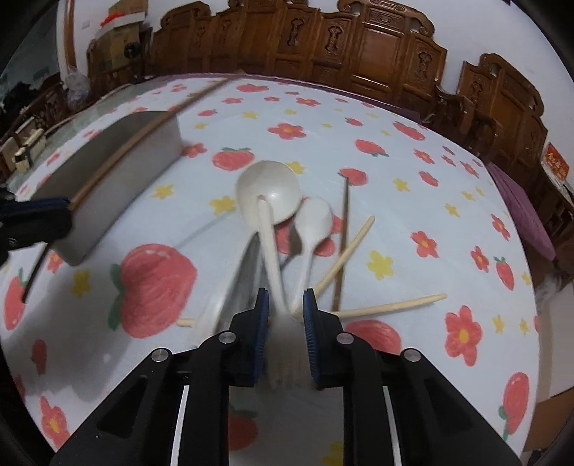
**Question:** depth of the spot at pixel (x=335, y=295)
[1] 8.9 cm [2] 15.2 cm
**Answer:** [2] 15.2 cm

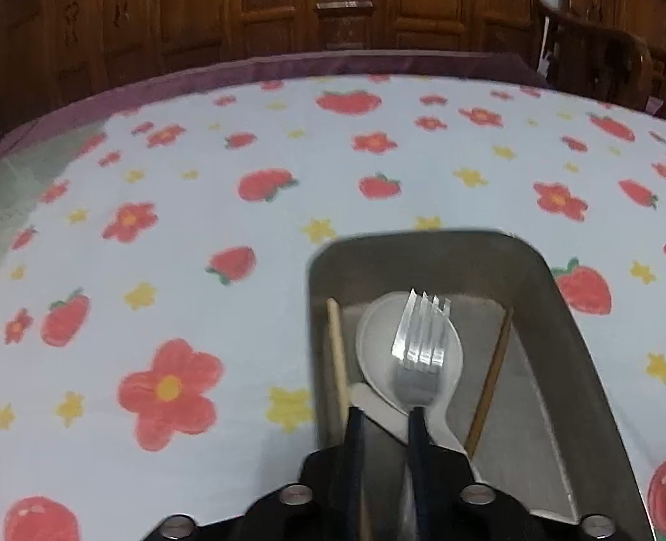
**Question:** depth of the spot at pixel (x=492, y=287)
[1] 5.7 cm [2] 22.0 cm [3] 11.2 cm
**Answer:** [2] 22.0 cm

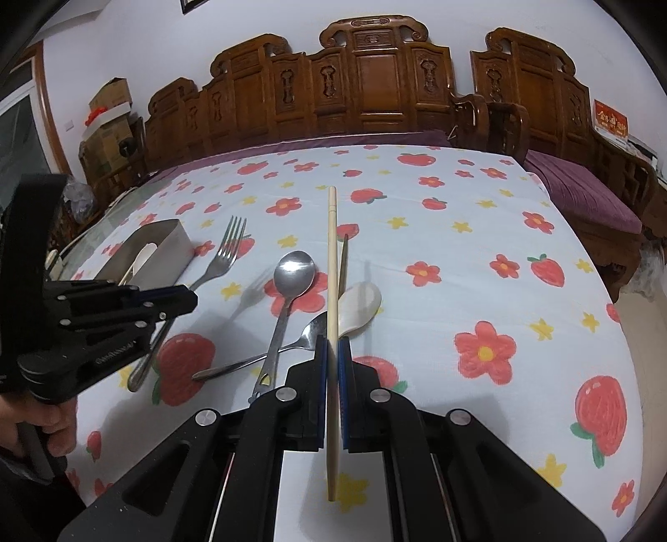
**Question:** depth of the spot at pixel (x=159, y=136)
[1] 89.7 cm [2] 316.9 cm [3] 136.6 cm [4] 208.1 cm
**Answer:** [3] 136.6 cm

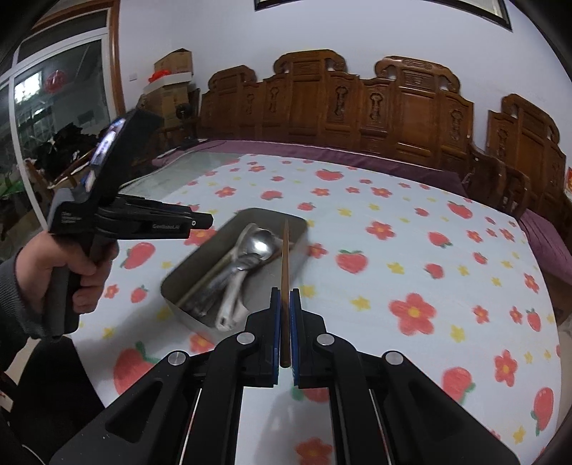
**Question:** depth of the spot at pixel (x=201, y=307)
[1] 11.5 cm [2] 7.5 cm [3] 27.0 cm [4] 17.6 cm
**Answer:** [3] 27.0 cm

